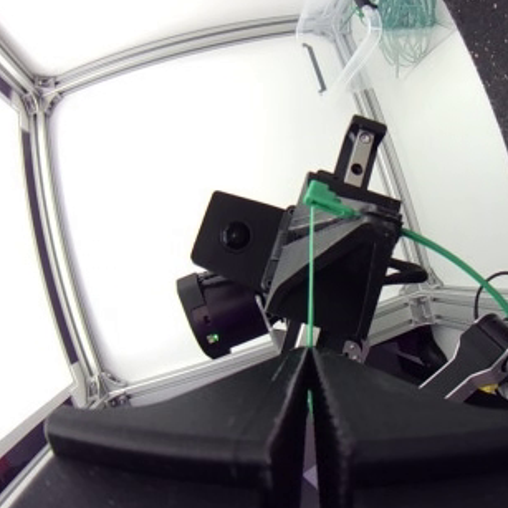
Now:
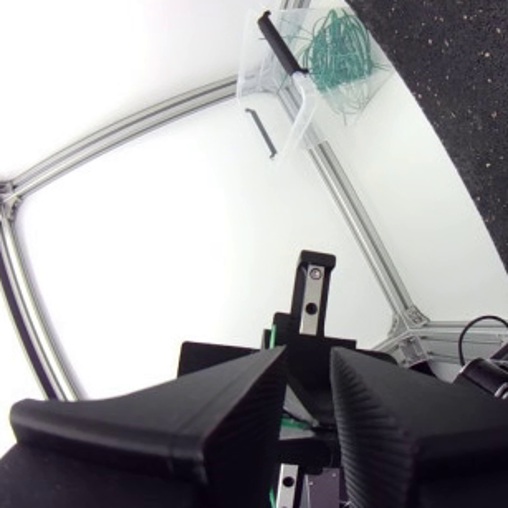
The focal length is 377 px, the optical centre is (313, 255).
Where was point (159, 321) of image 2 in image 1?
[176, 234]
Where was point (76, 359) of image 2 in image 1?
[85, 259]
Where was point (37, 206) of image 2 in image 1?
[75, 105]
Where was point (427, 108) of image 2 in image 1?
[482, 67]
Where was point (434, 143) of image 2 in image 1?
[482, 103]
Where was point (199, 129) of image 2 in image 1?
[251, 58]
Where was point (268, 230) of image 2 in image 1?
[302, 165]
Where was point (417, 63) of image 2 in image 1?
[479, 24]
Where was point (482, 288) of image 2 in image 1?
[503, 254]
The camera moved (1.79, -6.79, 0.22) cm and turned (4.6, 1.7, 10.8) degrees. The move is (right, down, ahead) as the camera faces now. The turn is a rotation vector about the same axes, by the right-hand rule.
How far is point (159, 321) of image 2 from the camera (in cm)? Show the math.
Match in image 1: (176, 234)
Lens distortion: too large to triangulate
Depth by eye ≈ 73.3 cm
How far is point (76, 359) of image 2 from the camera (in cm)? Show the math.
Match in image 1: (85, 259)
Lens distortion: too large to triangulate
Depth by eye ≈ 67.2 cm
